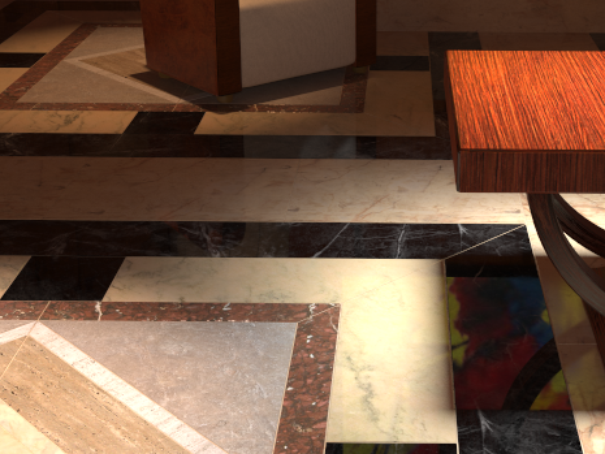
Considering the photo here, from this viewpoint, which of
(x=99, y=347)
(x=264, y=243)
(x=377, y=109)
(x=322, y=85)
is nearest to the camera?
(x=99, y=347)

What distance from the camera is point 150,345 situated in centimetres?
256

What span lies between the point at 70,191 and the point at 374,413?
1.45 m

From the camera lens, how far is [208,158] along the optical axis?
364 centimetres

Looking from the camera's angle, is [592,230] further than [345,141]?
No

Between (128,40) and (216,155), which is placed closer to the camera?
(216,155)

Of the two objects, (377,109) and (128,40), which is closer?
(377,109)

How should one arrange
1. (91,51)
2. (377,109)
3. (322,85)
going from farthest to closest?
(91,51), (322,85), (377,109)

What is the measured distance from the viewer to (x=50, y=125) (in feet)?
13.0

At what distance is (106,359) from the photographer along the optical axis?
2510 millimetres

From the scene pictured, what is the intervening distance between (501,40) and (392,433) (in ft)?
10.1

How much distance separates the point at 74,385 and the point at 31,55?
2.72 meters

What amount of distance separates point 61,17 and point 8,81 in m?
1.09

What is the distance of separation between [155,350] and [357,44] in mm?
2159

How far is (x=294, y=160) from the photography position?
360 cm

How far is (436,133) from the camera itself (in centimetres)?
382

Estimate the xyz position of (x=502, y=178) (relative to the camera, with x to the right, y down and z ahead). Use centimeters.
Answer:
(37, -9, 209)

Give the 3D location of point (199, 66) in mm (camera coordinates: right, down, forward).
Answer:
(-369, -573, 4139)

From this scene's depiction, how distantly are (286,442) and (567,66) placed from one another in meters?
1.05

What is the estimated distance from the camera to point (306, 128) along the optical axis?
3.89m

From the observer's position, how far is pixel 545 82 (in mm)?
2462

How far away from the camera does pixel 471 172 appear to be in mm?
2088

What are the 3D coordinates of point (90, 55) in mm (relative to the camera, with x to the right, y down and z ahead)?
(-879, -715, 4826)
